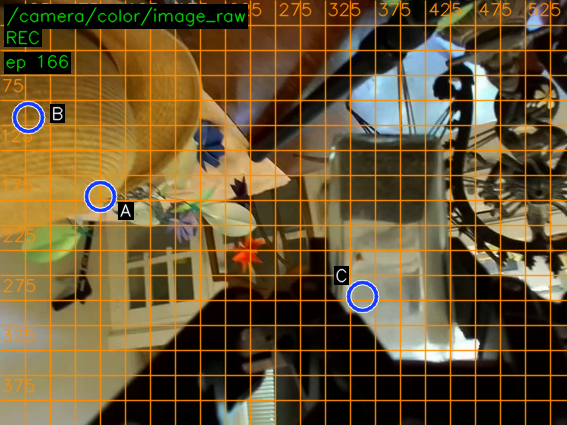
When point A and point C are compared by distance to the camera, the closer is point C.
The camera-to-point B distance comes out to 24.8 cm.
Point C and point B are 21.2 cm apart.
